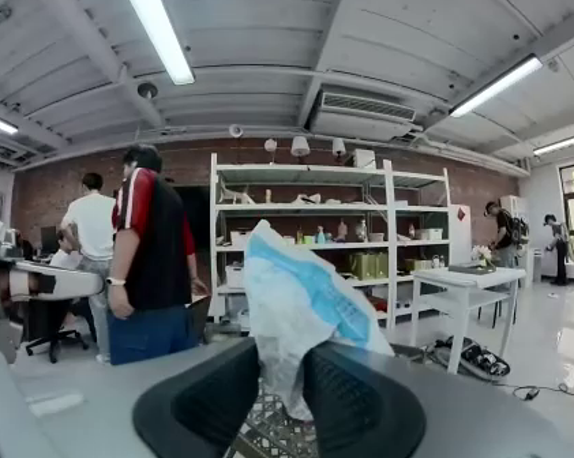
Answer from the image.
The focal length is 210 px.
sensor-to-spot at <235, 156> distance (feet): 9
the spot at <243, 94> depth estimate (feet): 7
true distance the spot at <311, 199> to the spot at <412, 100> (feet): 6
the spot at <412, 100> range from camera (feet): 7
the spot at <311, 199> distance from viewpoint (feet): 7
